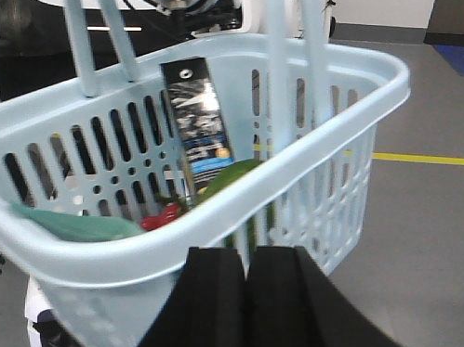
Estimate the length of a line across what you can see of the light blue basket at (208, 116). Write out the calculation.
True size ≈ 21.0 cm
Opposite edges: (36, 278), (320, 12)
Apparent size = √((320 − 36)² + (278 − 12)²) = 389 px
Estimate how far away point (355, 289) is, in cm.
137.4
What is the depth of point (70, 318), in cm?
27.0
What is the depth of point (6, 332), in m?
1.18
